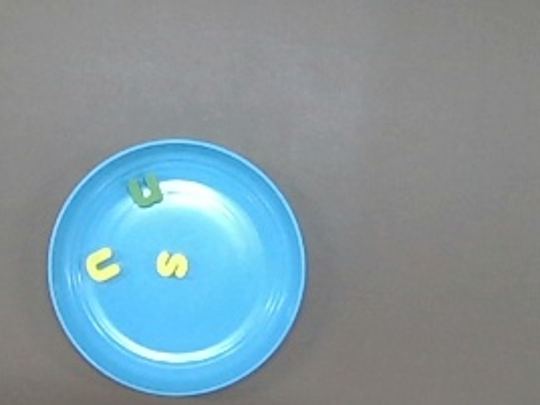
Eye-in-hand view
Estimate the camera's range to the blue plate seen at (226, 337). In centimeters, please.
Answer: The distance from the camera to the blue plate seen at (226, 337) comes out to 61.6 centimeters.
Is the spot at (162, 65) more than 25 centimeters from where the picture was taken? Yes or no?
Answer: yes
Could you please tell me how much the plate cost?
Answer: I'm sorry, but I can't tell the plate's price from the photo.
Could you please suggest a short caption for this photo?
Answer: Toy letters on a plate
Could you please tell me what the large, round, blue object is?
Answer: It is a blue plate.
